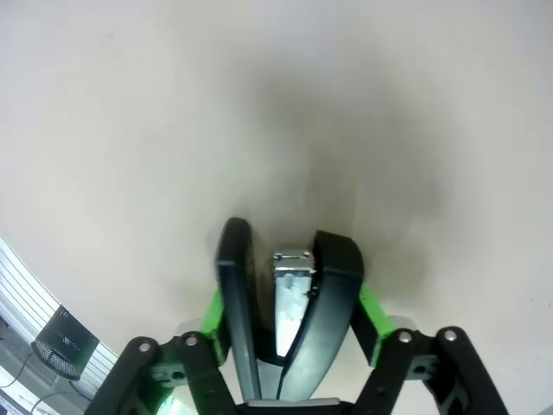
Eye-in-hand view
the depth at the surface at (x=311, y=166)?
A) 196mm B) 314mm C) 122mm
C)
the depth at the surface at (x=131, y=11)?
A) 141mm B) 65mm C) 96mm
C)
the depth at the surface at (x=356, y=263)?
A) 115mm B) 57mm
A)
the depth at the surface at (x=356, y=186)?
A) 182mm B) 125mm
B)
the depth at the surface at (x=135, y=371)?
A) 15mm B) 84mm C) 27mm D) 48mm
B)
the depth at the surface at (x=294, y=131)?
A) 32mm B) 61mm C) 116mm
C)
